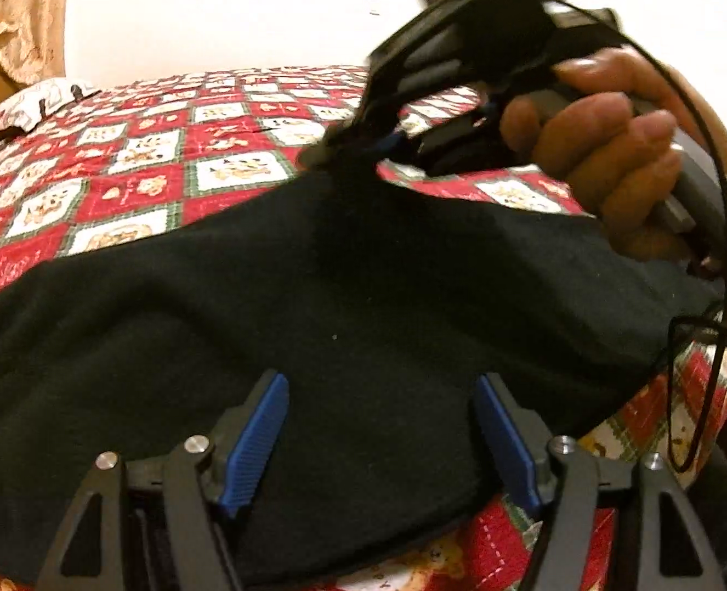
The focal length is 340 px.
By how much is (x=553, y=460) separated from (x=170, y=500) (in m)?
0.087

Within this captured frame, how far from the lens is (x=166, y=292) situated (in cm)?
11.7

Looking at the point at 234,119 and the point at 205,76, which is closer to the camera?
the point at 234,119

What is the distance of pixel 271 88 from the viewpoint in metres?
0.638

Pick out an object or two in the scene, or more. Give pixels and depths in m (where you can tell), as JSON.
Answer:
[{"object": "black pants", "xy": [334, 312], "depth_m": 0.139}, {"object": "curtain", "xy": [27, 9]}, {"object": "red-and-white checkered quilt", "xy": [132, 174], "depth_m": 0.246}]

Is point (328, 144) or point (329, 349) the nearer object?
point (329, 349)

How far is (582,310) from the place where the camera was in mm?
172

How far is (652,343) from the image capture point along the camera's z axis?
0.547ft

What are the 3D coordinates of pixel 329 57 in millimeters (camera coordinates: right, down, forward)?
(-256, -1639, 1894)

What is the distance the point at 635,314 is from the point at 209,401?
0.263m

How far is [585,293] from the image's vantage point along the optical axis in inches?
7.27

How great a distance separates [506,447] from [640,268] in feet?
0.866

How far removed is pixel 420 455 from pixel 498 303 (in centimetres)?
9.2

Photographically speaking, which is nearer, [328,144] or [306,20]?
[328,144]

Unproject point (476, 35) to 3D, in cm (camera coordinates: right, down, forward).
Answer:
(4.7, -11.0, 10.5)

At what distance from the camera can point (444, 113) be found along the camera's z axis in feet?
1.938

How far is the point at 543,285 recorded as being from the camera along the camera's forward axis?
0.178 metres

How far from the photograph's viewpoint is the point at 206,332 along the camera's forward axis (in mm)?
118
